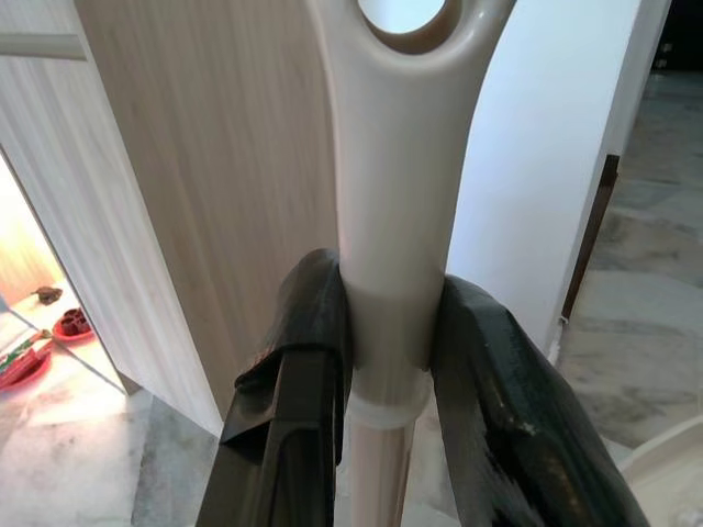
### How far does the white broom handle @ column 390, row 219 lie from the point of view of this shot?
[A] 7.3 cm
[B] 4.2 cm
[A] 7.3 cm

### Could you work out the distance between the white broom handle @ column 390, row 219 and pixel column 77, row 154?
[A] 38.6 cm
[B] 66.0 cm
[B] 66.0 cm

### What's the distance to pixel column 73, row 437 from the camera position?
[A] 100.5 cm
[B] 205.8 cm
[A] 100.5 cm

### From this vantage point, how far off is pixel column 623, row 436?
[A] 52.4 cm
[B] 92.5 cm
[B] 92.5 cm

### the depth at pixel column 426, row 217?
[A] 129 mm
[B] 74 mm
[B] 74 mm

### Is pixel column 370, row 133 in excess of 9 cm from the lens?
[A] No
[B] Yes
[A] No

